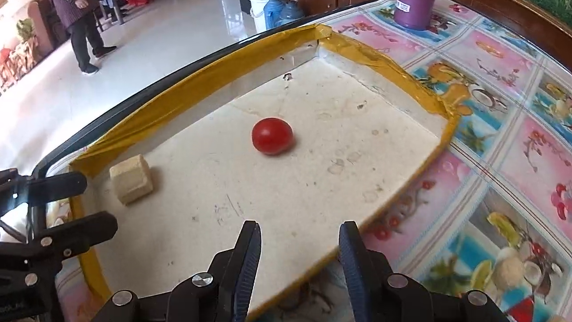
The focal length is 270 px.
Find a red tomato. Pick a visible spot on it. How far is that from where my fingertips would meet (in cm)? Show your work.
Where the fingertips would meet: pixel (298, 233), depth ≈ 12.9 cm
Red tomato: pixel (272, 136), depth ≈ 21.1 cm
Ahead = object depth - fingertip depth = 21.1 - 12.9 = 8.2 cm
Right of the fingertips ≈ -1.9 cm
Down from the fingertips ≈ -5.3 cm
Straight-line distance = sqrt(ahead^2 + right^2 + down^2) = sqrt(8.2^2 + (-1.9)^2 + (-5.3)^2) = 9.9 cm
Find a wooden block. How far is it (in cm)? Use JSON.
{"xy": [132, 180], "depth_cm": 19.0}
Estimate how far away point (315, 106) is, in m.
0.259
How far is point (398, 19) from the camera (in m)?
0.378
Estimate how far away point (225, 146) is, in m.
0.236
